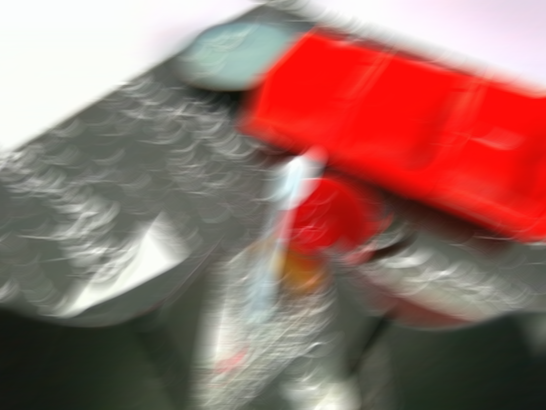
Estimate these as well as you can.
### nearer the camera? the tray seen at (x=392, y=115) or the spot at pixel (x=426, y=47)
the tray seen at (x=392, y=115)

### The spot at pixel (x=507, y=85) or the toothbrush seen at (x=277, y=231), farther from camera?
the spot at pixel (x=507, y=85)

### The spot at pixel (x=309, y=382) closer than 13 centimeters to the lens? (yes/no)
no

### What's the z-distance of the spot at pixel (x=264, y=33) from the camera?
61.3 centimeters

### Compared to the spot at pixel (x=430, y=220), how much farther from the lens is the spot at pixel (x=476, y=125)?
7.1 centimeters

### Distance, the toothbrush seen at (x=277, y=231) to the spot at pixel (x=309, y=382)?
16.0 centimeters

